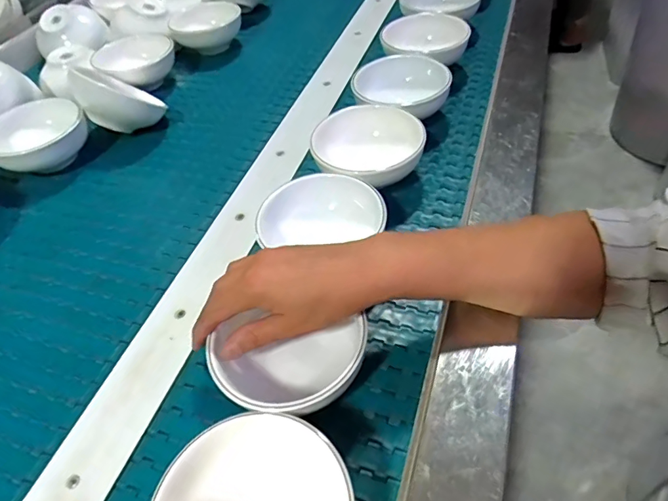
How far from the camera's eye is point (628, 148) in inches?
60.39

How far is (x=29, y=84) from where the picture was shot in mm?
656

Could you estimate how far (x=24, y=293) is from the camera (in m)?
0.45

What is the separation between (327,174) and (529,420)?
950mm

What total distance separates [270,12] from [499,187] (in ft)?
1.98

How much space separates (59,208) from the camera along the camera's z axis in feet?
1.75

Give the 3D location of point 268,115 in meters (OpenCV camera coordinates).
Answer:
(-0.086, -0.178, 0.618)

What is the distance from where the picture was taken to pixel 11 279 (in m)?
0.47

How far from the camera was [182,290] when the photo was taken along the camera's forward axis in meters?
0.43

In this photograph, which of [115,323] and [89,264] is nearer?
[115,323]

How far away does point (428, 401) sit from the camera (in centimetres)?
30.2

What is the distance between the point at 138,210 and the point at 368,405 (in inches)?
13.27

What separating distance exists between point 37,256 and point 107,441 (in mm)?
239

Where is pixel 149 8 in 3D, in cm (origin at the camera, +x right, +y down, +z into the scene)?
(-29.2, -38.2, 73.8)

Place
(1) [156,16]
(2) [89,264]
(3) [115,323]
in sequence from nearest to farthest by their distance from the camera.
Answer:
(3) [115,323] < (2) [89,264] < (1) [156,16]

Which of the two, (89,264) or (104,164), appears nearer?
(89,264)

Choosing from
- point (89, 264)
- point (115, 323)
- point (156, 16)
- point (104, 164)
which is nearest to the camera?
point (115, 323)

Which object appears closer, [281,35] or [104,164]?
[104,164]

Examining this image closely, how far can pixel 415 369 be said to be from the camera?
362 mm

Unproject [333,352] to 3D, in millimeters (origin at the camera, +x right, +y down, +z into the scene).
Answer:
(-1, 78, 358)

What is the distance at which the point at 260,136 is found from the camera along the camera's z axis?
58.8 cm

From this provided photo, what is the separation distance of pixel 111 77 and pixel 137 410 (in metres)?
0.47

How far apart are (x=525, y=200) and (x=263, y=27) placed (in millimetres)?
590
